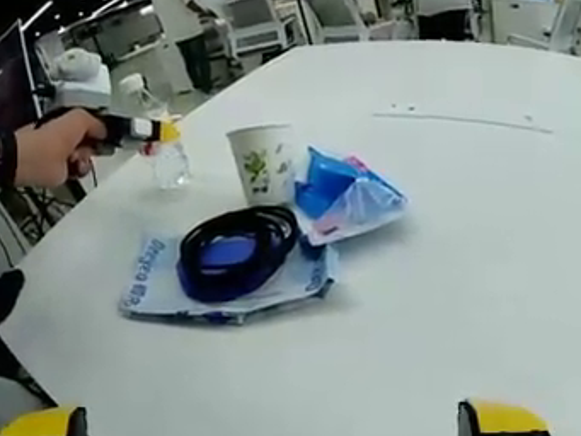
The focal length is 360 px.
### Locate a crumpled blue plastic bag with one point.
(351, 191)

### Give me the range from the camera to the broad white round tabletop at (535, 247). Tell me briefly.
Close to 0.255 m.

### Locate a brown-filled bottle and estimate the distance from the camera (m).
I can't spot any brown-filled bottle.

